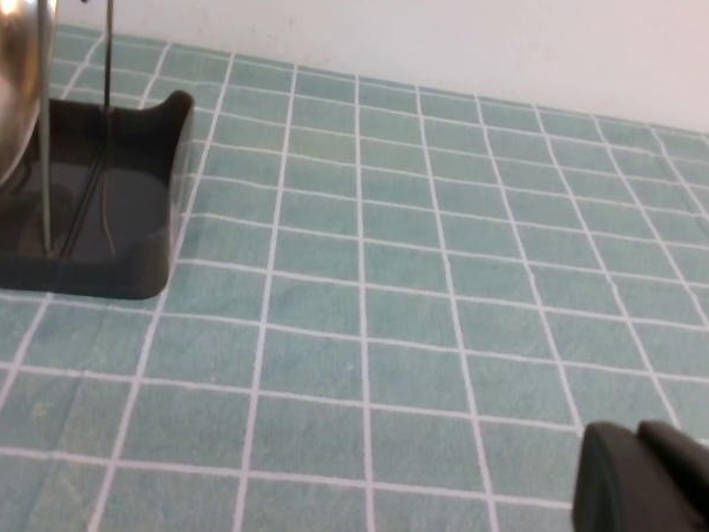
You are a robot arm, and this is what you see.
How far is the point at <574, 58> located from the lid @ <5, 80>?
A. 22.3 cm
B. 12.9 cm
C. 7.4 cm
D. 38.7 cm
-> D. 38.7 cm
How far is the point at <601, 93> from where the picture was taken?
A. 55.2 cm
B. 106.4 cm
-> A. 55.2 cm
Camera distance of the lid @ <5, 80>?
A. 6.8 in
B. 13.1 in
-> B. 13.1 in
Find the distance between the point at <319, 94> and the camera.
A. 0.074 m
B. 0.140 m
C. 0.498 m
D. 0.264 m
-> C. 0.498 m
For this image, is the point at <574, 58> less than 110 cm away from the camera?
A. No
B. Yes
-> B. Yes
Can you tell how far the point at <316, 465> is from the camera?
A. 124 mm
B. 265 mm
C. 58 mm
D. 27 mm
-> B. 265 mm
